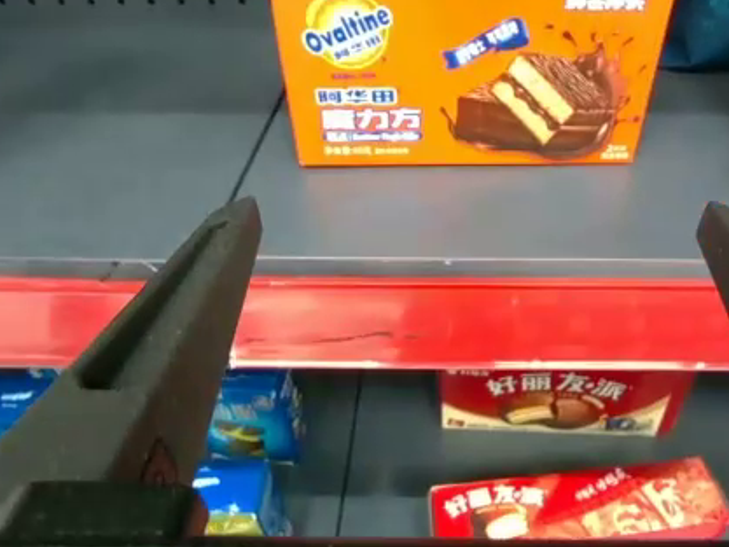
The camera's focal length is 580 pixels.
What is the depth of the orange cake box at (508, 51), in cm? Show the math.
Physical size: about 18.1 cm
Opposite edges: (281, 53), (660, 50)
Size in the image = sqrt((660 - 281)^2 + (53 - 50)^2) = 379 px
Depth = focal length * physical size / size in the image = 580 * 18.1 / 379 = 27.7 cm
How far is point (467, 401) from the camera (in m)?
0.592
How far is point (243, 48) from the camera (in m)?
0.435
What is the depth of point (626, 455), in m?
0.595
